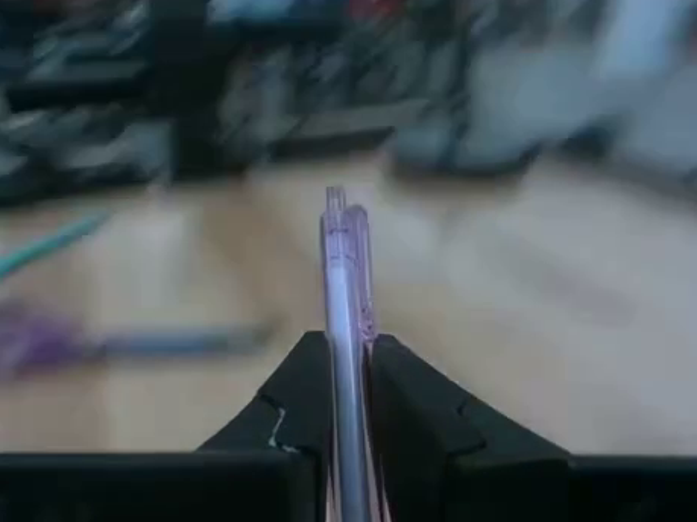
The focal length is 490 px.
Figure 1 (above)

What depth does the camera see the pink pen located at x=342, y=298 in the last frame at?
11.6 cm
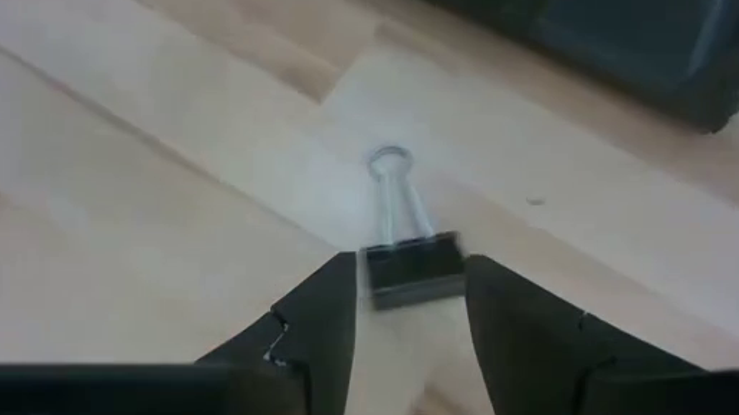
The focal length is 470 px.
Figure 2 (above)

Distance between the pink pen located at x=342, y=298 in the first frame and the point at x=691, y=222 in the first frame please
43.1 cm
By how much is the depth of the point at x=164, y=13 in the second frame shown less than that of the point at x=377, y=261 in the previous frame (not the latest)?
18.2 cm
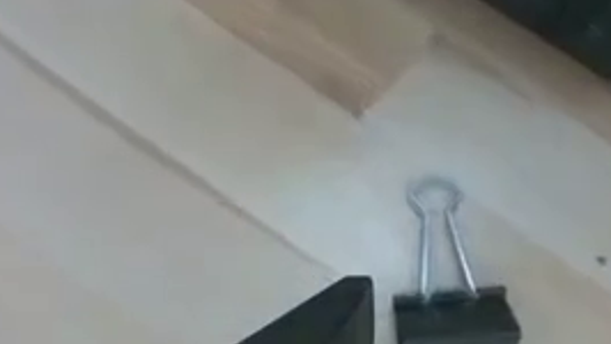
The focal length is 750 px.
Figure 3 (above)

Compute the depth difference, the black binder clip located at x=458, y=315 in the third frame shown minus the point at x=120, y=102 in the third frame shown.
-3.7 cm
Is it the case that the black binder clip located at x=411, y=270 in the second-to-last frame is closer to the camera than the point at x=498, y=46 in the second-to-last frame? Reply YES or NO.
YES
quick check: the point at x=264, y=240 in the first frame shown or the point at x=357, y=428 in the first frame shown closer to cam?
the point at x=357, y=428 in the first frame shown
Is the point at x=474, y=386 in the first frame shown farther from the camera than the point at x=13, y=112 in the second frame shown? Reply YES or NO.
YES
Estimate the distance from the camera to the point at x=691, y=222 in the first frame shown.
43.6 cm
